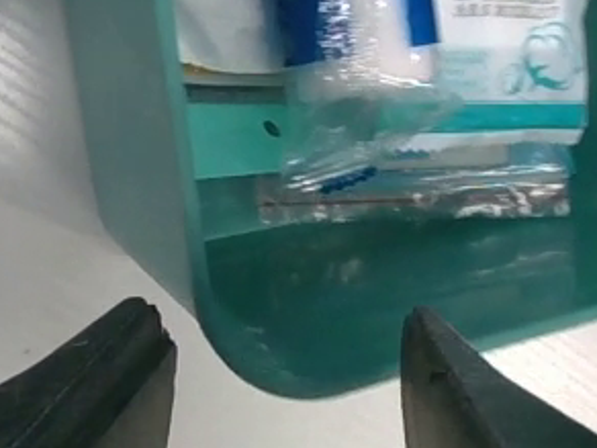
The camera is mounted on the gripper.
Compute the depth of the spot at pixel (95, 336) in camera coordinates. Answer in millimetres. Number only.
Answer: 125
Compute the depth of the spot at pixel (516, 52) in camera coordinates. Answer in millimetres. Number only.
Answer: 213
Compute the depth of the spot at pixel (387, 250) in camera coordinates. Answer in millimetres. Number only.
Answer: 231
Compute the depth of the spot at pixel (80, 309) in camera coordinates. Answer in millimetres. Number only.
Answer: 264
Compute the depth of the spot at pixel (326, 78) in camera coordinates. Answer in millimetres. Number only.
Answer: 175
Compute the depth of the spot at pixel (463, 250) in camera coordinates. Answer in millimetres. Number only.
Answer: 224
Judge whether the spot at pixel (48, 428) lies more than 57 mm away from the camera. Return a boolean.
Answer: true
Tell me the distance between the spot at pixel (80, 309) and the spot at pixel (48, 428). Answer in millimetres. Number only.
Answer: 177
